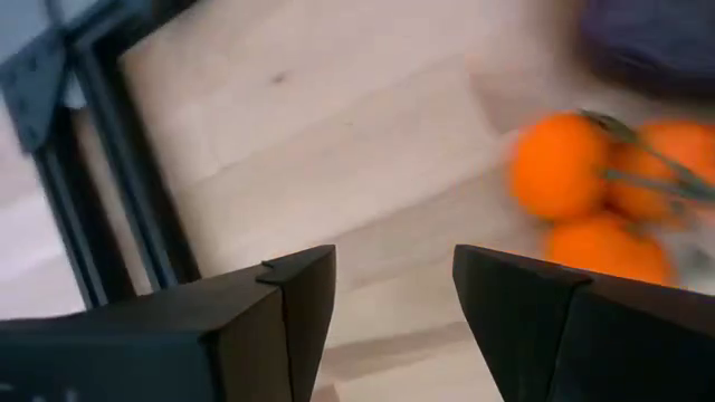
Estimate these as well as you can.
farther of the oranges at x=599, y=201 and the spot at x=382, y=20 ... spot at x=382, y=20
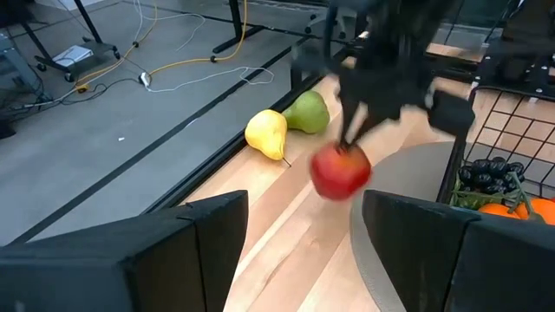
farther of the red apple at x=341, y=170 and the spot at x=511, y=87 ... spot at x=511, y=87
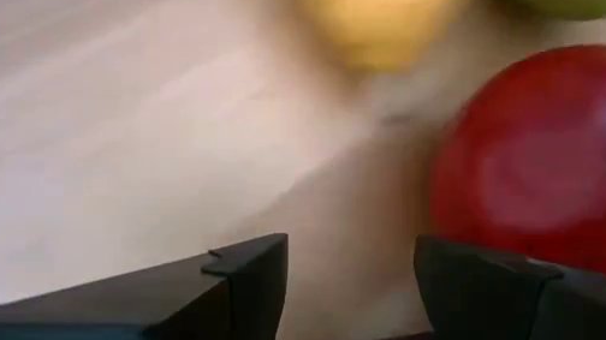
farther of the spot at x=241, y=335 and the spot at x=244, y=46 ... spot at x=244, y=46
